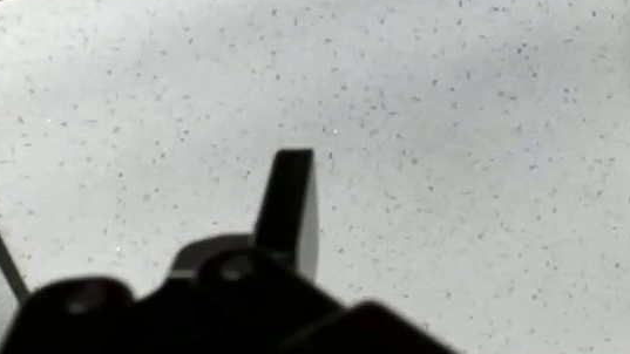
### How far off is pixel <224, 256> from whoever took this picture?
Depth: 12.1 cm.

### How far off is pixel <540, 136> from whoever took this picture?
Depth: 41.3 cm.

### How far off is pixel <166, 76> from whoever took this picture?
Depth: 40.4 cm.

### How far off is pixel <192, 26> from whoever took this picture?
Depth: 39.4 cm.

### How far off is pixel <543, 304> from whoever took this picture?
Depth: 44.9 cm.

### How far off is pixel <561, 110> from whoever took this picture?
Depth: 40.7 cm.

